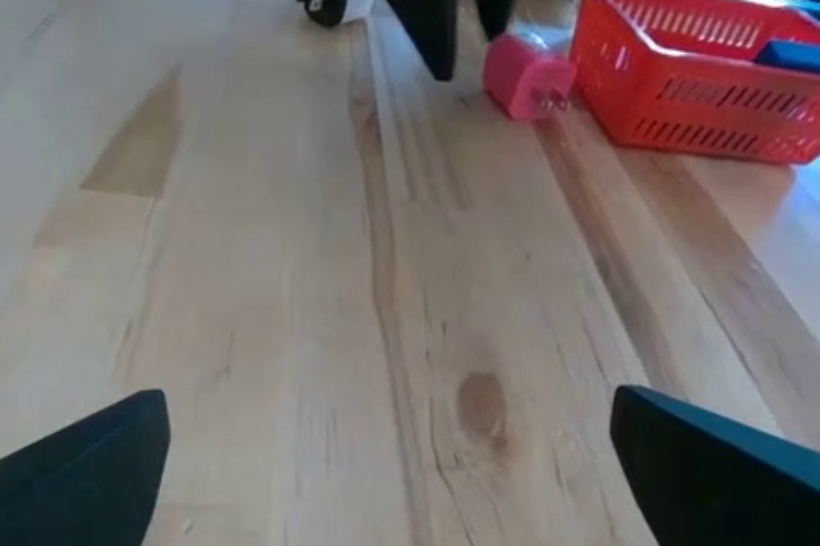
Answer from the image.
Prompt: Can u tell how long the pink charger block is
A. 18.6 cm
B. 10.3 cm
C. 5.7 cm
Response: C. 5.7 cm

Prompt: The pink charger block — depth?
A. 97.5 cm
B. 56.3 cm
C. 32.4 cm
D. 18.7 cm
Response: C. 32.4 cm

